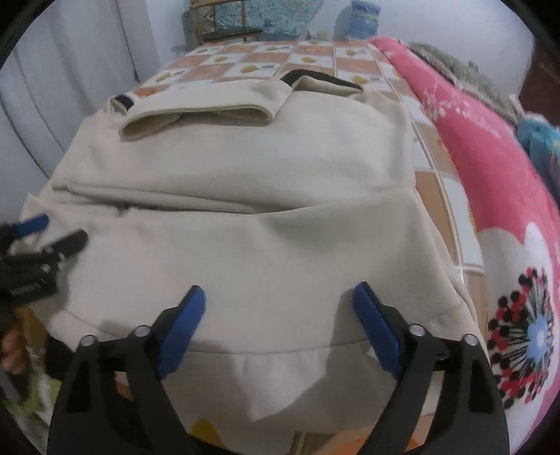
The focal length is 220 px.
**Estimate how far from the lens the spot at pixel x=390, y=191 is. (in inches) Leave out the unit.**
5.1

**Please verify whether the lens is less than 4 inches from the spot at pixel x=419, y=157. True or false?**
False

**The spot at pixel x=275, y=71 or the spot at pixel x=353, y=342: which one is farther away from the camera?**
spot at pixel x=275, y=71

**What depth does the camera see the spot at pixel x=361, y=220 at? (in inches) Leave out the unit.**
5.0

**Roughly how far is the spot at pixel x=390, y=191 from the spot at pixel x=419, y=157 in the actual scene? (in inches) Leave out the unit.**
3.6

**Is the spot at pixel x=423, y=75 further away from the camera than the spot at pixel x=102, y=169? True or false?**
True

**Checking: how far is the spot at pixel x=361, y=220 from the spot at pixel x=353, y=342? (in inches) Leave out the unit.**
2.9

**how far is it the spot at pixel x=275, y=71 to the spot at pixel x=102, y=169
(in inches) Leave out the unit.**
12.4

